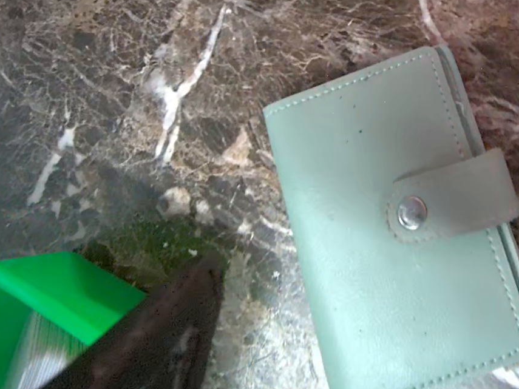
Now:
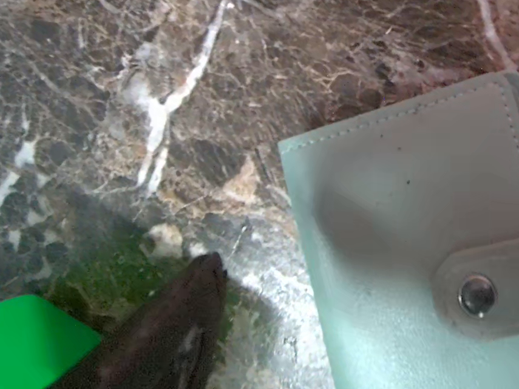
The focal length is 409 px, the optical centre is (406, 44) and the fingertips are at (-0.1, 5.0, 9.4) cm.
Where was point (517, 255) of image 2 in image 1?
[443, 179]
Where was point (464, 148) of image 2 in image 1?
[403, 104]
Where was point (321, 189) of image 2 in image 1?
[295, 140]
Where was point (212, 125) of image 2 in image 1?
[214, 105]
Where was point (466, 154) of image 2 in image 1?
[405, 108]
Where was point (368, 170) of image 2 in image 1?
[330, 124]
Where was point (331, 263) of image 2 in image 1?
[303, 195]
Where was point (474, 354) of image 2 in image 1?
[412, 259]
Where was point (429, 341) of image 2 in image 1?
[378, 252]
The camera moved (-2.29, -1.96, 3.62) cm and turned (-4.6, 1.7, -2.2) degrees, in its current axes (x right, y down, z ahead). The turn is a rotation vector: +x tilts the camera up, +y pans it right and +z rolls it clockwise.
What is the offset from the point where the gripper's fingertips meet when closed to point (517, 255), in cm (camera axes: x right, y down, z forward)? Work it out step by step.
Same point in image 1: (443, 179)
Lens distortion: small
Corrected for the turn = (443, 179) rotated by (4.6, -1.7, 2.2) degrees = (426, 144)
Shift in y = 144 - 255 = -111 px
Pixels from centre = 144 - 44 = 100 px
Depth = (focal length * move down - pixels from centre * move ahead) / shift = (409 * (-1.96) - 100 * 3.62) / (-111) = (-801.64 - 362) / (-111) = -1163.64 / (-111) = 10.5 cm
Right of the camera ≈ 2.8 cm
Down from the camera ≈ 5.1 cm
From the fingertips = (right, down, depth) - fingertips = (2.8, 5.1, 10.5) - (-0.1, 5.0, 9.4) = (2.9, 0.1, 1.1) cm
Would closing now pinch that exact spot? maybe
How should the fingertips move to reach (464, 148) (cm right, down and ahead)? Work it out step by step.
Same point in image 1: (403, 104)
Lens distortion: small
Corrected for the turn = (403, 104) rotated by (4.6, -1.7, 2.2) degrees = (389, 70)
Shift in y = 70 - 148 = -78 px
Pixels from centre = 70 - 44 = 26 px
Depth = (focal length * move down - pixels from centre * move ahead) / shift = (409 * (-1.96) - 26 * 3.62) / (-78) = (-801.64 - 94.12) / (-78) = -895.76 / (-78) = 11.5 cm
Right of the camera ≈ 1.6 cm
Down from the camera ≈ 2.7 cm
From the fingertips = (right, down, depth) - fingertips = (1.6, 2.7, 11.5) - (-0.1, 5.0, 9.4) = (1.7, -2.3, 2.1) cm
Would closing now pinch that exact spot? no
